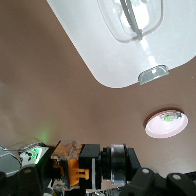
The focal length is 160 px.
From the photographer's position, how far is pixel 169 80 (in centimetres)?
55.0

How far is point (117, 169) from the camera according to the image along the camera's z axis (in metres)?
0.125

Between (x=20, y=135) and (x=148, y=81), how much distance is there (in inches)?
25.42

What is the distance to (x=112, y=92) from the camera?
1.891ft

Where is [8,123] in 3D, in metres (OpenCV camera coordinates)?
(-0.379, 0.107, 0.672)

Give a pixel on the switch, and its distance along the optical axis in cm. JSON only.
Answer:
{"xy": [85, 165], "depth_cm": 12.5}

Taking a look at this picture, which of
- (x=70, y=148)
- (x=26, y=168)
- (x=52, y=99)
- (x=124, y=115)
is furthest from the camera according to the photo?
(x=124, y=115)

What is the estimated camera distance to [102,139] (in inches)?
30.65

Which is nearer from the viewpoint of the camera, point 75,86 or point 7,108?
point 75,86

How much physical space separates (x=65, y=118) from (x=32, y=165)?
1.793 ft

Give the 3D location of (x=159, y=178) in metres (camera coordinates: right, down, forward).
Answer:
(0.043, 0.057, 0.110)

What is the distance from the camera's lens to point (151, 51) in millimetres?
309

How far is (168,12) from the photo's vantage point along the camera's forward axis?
0.867 feet

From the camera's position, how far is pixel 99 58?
32.1 centimetres

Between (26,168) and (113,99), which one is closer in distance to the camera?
(26,168)

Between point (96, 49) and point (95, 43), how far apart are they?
0.49 inches

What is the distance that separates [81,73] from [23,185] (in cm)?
44.7

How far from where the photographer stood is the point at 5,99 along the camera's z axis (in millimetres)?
585
